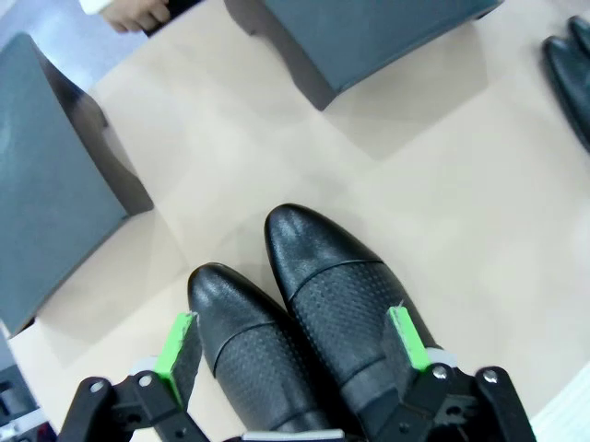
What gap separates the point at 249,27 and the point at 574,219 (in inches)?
15.30

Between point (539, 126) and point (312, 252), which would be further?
point (539, 126)

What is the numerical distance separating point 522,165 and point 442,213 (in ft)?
0.341

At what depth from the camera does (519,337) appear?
0.257 metres

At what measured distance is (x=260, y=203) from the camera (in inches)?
11.49

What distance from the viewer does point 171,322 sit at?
289 mm

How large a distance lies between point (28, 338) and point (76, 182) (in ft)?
0.807

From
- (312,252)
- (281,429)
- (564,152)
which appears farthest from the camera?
(564,152)

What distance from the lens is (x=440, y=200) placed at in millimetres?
277

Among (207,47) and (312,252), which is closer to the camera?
(312,252)

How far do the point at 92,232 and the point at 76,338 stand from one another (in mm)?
155

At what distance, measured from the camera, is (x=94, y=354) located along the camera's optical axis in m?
0.295

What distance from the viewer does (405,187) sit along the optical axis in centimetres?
28.1

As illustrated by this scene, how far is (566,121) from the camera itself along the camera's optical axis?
0.881 feet

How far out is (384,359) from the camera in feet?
0.645

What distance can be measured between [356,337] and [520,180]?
0.725 feet

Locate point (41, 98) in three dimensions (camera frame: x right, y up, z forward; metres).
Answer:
(-0.226, 0.113, 0.220)

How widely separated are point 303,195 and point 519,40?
316mm

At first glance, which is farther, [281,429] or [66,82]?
[66,82]

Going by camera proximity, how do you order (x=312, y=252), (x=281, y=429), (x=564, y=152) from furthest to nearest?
(x=564, y=152) > (x=312, y=252) > (x=281, y=429)

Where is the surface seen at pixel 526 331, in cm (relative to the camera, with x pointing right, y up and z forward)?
(22.4, -10.2, 25.6)

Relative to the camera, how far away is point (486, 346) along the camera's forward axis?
260 mm

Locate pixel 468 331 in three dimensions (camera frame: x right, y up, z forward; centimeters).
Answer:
(15.7, -9.5, 26.4)
